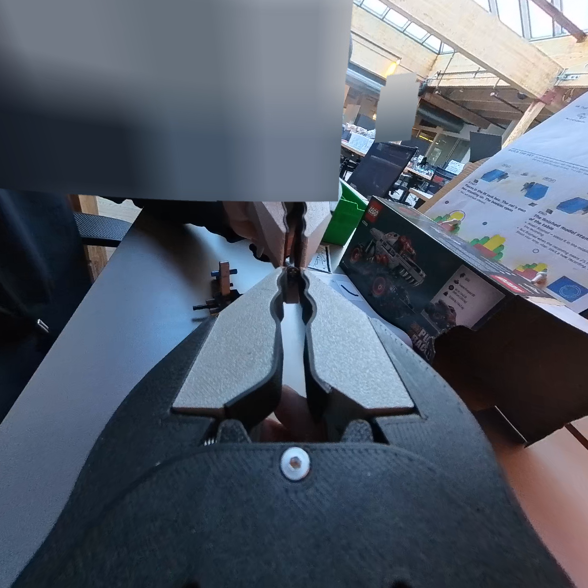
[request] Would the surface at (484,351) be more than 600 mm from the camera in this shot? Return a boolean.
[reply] False
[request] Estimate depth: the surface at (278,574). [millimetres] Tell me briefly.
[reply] It's 37 mm away.
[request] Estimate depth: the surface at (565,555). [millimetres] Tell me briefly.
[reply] 202 mm or so.
